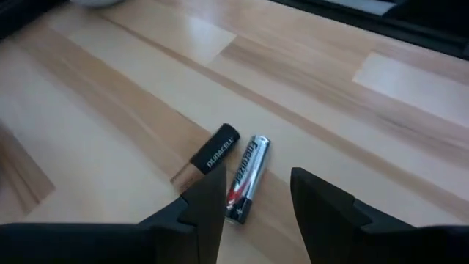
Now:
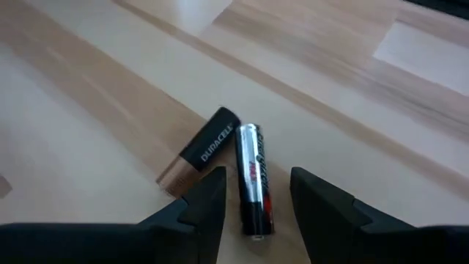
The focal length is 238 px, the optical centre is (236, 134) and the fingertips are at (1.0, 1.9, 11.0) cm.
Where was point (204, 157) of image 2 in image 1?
[209, 163]
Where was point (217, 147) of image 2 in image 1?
[220, 155]
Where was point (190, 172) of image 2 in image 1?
[197, 175]
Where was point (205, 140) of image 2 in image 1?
[210, 150]
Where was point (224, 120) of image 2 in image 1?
[226, 134]
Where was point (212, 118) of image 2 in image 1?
[217, 133]
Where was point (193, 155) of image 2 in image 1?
[200, 161]
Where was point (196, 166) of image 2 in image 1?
[203, 171]
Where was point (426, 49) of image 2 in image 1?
[397, 75]
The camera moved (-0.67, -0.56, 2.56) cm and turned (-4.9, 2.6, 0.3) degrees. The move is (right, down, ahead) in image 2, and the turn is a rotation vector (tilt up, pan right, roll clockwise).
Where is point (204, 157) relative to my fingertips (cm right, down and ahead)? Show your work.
Match in image 1: (209, 163)
Lens distortion: small
Corrected for the turn = (209, 163) rotated by (4.9, -2.6, -0.3) degrees = (198, 143)
Shift in y = 143 - 157 = -14 px
Pixels from centre = 143 - 134 = 9 px
Depth = (focal length * move down - pixels from centre * move ahead) / shift = (238 * (-0.56) - 9 * 2.56) / (-14) = (-133.28 - 23.04) / (-14) = -156.32 / (-14) = 11.2 cm
Right of the camera = (x - centre x) * depth / focal length = (204 - 236) * 11.2 / 238 = -1.5 cm
Down from the camera = (y - centre y) * depth / focal length = (157 - 134) * 11.2 / 238 = 1.1 cm
Offset = (right, down, depth) - fingertips = (-1.5, 1.1, 11.2) - (1.0, 1.9, 11.0) = (-2.5, -0.8, 0.2) cm
Is that point where the fingertips would close? maybe
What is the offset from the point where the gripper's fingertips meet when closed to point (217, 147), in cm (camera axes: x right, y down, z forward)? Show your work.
Match in image 1: (220, 155)
Lens distortion: small
Corrected for the turn = (220, 155) rotated by (4.9, -2.6, -0.3) degrees = (209, 135)
Shift in y = 135 - 147 = -12 px
Pixels from centre = 135 - 134 = 1 px
Depth = (focal length * move down - pixels from centre * move ahead) / shift = (238 * (-0.56) - 1 * 2.56) / (-12) = (-133.28 - 2.56) / (-12) = -135.84 / (-12) = 11.3 cm
Right of the camera = (x - centre x) * depth / focal length = (217 - 236) * 11.3 / 238 = -0.9 cm
Down from the camera = (y - centre y) * depth / focal length = (147 - 134) * 11.3 / 238 = 0.6 cm
Offset = (right, down, depth) - fingertips = (-0.9, 0.6, 11.3) - (1.0, 1.9, 11.0) = (-1.9, -1.3, 0.3) cm
Is that point where the fingertips would close? maybe
